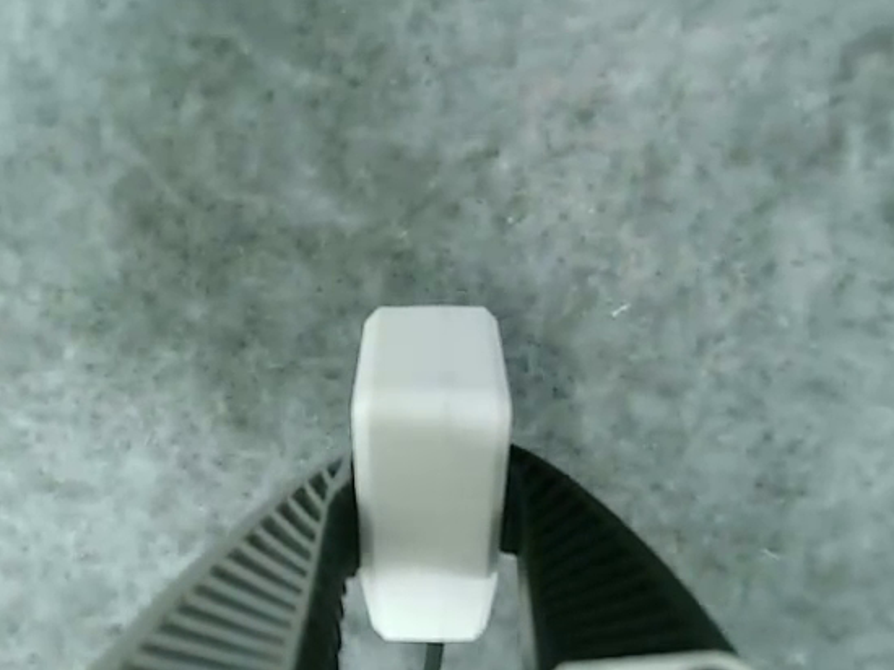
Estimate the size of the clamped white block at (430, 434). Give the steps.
Physical size ≈ 5.7 cm
Endpoints: (430, 308), (430, 641)
Size in pixels = 641 - 308 = 333 px
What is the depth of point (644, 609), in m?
0.09
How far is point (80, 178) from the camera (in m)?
0.13
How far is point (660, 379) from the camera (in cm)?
13.1
